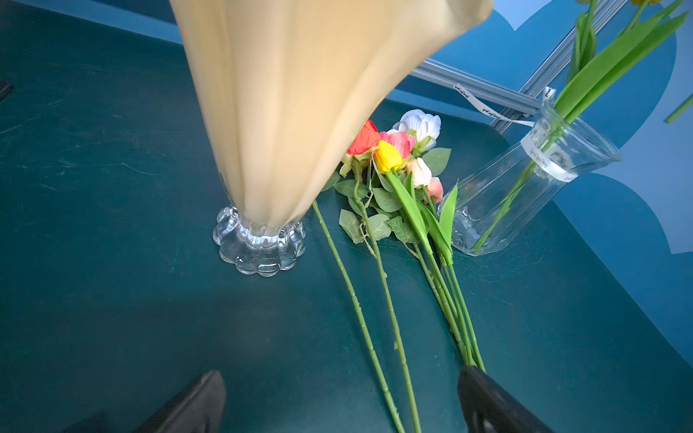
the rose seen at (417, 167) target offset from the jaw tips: Right: 109 mm / up: 5 mm / forward: 289 mm
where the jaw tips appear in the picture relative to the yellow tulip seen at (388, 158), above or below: Below
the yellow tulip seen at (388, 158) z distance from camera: 327 mm
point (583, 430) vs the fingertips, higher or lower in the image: Lower
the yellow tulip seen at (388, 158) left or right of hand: Right
